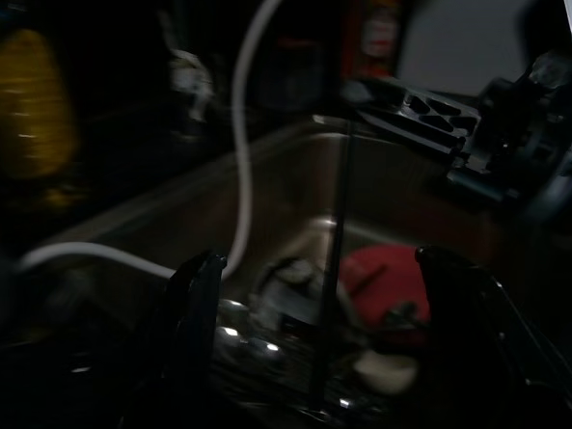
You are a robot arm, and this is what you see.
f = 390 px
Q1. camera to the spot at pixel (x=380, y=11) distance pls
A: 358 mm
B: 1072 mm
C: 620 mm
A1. C: 620 mm

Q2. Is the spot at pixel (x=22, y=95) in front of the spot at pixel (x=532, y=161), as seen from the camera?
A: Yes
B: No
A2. B: No

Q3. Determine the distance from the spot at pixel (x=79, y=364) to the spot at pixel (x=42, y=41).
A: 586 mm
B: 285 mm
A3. B: 285 mm

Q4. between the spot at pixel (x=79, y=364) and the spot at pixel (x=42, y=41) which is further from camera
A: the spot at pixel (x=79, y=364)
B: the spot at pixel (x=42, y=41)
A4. B: the spot at pixel (x=42, y=41)

